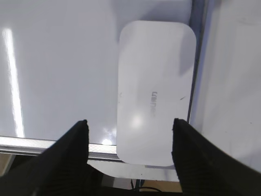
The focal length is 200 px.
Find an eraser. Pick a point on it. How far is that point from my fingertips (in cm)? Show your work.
Where the fingertips would meet: at (129, 132), depth ≈ 12.1 cm
Eraser: at (155, 90), depth ≈ 16.8 cm
Ahead = object depth - fingertip depth = 16.8 - 12.1 = 4.7 cm
Right of the fingertips ≈ 2.1 cm
Down from the fingertips ≈ -2.6 cm
Distance = sqrt(ahead^2 + right^2 + down^2) = sqrt(4.7^2 + 2.1^2 + (-2.6)^2) = 5.8 cm
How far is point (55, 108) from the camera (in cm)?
21.2
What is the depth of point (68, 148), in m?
0.087
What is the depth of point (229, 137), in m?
0.225
